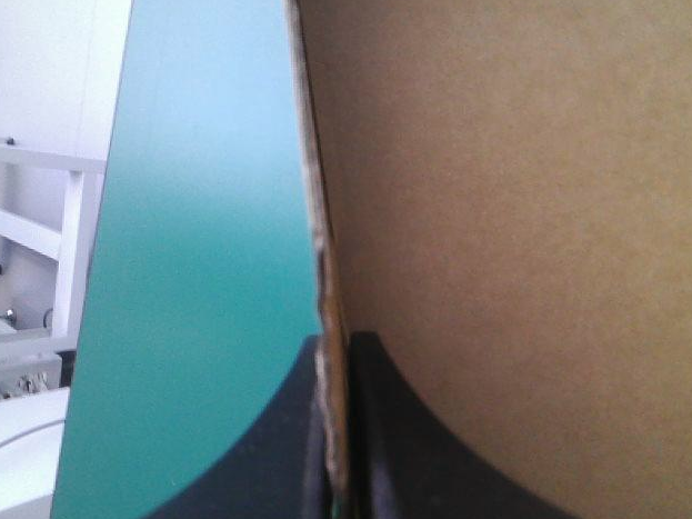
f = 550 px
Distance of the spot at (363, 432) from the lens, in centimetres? 8.6 cm, roughly.
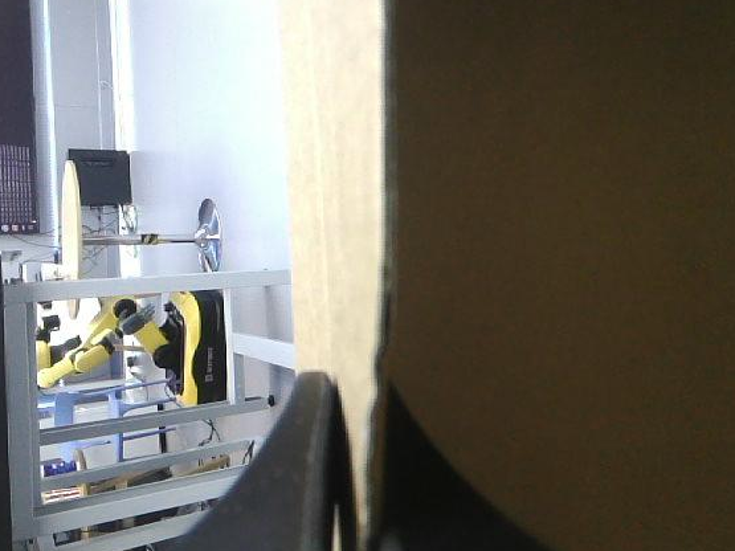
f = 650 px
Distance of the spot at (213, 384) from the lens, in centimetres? 252.3 cm, roughly.
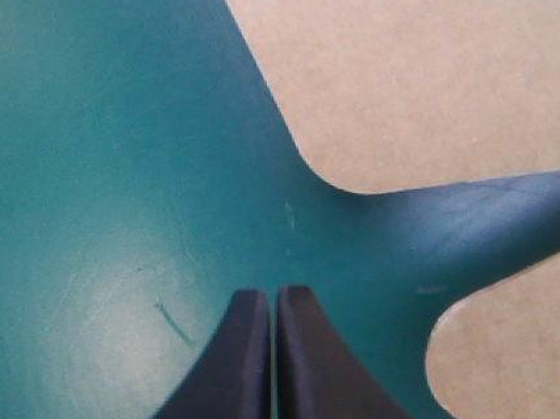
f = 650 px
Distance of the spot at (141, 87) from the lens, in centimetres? 21.8 cm, roughly.
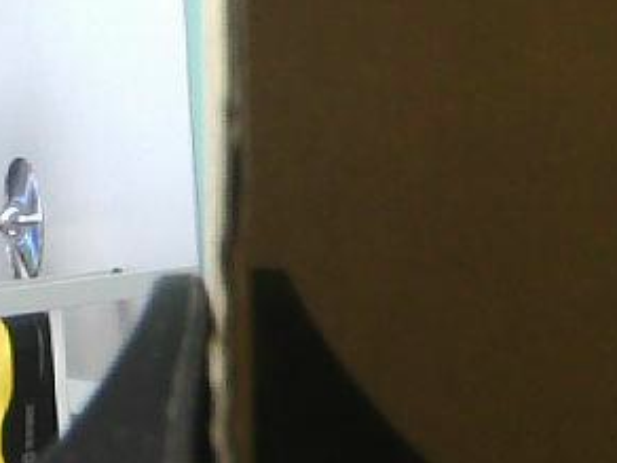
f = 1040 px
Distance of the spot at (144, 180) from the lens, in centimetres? 247.9 cm, roughly.
